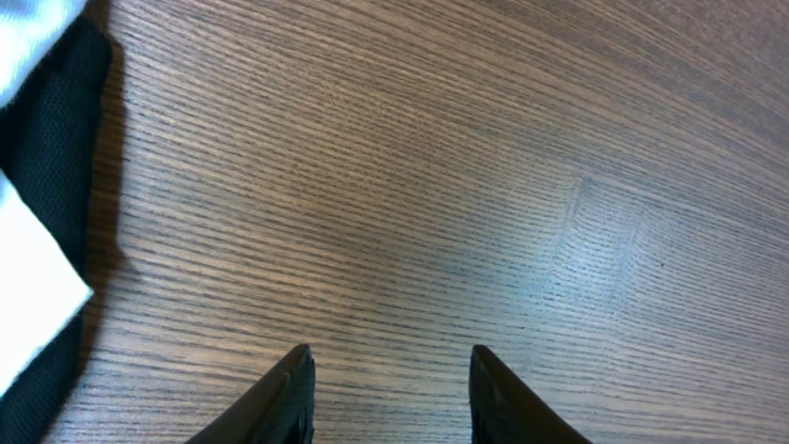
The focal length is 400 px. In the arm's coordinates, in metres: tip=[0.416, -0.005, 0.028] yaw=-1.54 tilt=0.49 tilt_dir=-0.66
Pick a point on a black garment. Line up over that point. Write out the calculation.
Black garment: pixel (51, 116)
Spot straight below the gripper: (353, 314)
Offset right in the picture ≈ -0.074 m
Offset up in the picture ≈ 0.057 m
Picture right, in the arm's axes = (cos(yaw), sin(yaw)) = (cos(-1.54), sin(-1.54)) = (0.031, -1.000)
Picture up, in the arm's axes = (-sin(yaw), cos(yaw)) = (1.000, 0.031)
Move = offset right × picture right + offset up × picture up = -0.074 × (0.031, -1.000) + 0.057 × (1.000, 0.031) = (0.055, 0.076) m
Target = tip + move = (0.416, -0.005) + (0.055, 0.076) = (0.471, 0.071) m
Distance to move = √(0.055² + 0.076²) = 0.094 m
Already lined up (within 0.02 m)? 0.094 ≥ 0.02, so no
